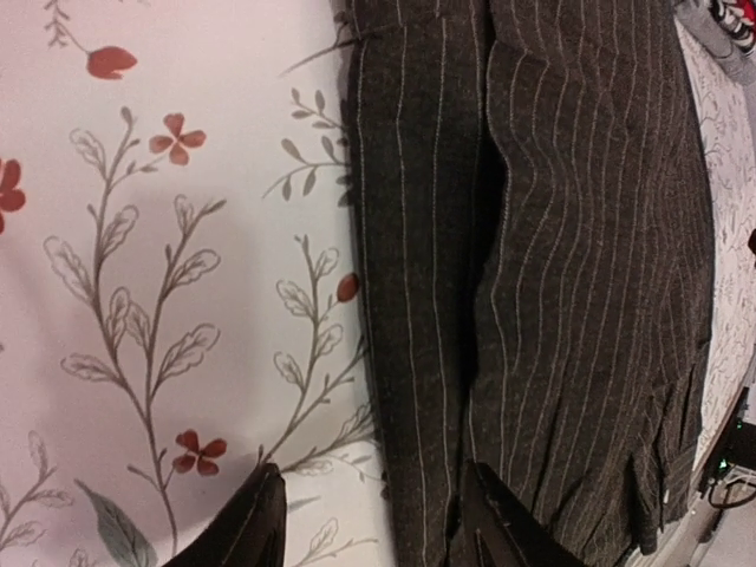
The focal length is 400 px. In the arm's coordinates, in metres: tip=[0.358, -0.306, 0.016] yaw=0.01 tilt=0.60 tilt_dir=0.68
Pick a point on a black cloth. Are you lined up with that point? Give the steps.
Black cloth: at (534, 212)
Where the gripper would land if lowered vertically: (349, 455)
Offset right in the picture ≈ 0.053 m
Offset up in the picture ≈ 0.069 m
Picture right, in the arm's axes = (cos(yaw), sin(yaw)) = (cos(0.01), sin(0.01)) = (1.000, 0.010)
Picture up, in the arm's axes = (-sin(yaw), cos(yaw)) = (-0.010, 1.000)
Move = offset right × picture right + offset up × picture up = 0.053 × (1.000, 0.010) + 0.069 × (-0.010, 1.000) = (0.052, 0.070) m
Target = tip + move = (0.358, -0.306) + (0.052, 0.070) = (0.410, -0.236) m
Distance to move = √(0.052² + 0.070²) = 0.087 m
Lined up (within 0.02 m)? 0.087 ≥ 0.02, so no
